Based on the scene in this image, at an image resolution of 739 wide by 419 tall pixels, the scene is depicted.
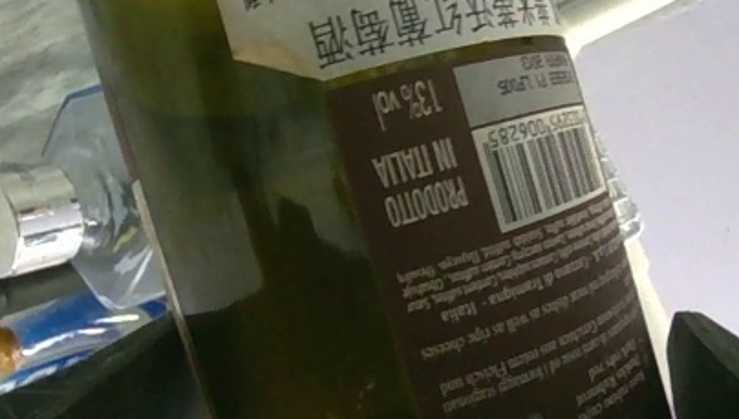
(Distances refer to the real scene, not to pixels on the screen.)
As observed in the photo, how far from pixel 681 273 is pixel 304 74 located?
0.673 m

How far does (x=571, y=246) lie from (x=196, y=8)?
0.182ft

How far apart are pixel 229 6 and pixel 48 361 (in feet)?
1.289

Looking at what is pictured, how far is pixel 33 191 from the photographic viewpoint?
0.827 feet

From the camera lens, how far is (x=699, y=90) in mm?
706

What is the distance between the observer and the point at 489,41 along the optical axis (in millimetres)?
99

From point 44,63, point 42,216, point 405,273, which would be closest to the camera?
point 405,273

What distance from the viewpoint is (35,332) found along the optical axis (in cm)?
43.1

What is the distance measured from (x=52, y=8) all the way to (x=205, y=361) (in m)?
0.168

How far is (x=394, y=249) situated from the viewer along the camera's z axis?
95mm

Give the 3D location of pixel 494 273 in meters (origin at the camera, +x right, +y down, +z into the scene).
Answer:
(0.016, 0.008, 0.096)

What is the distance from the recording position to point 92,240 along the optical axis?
271 millimetres

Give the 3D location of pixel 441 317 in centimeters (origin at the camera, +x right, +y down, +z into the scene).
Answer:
(0.9, 1.3, 9.5)

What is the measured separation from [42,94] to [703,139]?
586 millimetres

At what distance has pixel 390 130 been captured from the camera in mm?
95

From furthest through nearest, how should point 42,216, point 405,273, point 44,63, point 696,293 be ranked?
point 696,293 → point 44,63 → point 42,216 → point 405,273

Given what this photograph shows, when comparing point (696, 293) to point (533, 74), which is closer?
point (533, 74)

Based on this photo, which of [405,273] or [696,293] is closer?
[405,273]

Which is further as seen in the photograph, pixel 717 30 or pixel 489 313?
pixel 717 30

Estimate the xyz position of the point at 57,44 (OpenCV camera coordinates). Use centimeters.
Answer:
(-9.8, -5.2, 26.7)

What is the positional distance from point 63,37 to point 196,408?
0.559ft

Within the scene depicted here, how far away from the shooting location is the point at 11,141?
0.327 m

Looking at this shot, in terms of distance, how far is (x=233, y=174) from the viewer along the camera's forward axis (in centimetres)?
10.1
